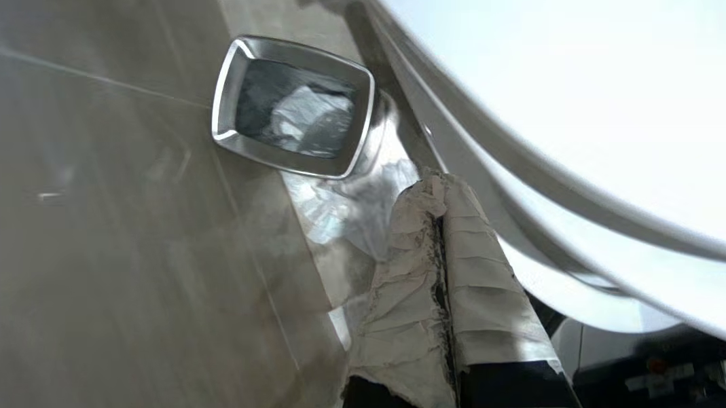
From the viewpoint of this photo, the spot at x=297, y=105 is 800 millimeters away.
In camera coordinates, the spot at x=153, y=393 has a depth of 390 millimeters.
The spot at x=294, y=349 is at a depth of 700 millimeters.
The camera sees the spot at x=246, y=359 at a depth of 552 millimeters.
A string stretched from the spot at x=90, y=302 to the spot at x=96, y=153 would measure 158 millimeters.
The camera sees the spot at x=96, y=153 at a depth of 451 millimeters.
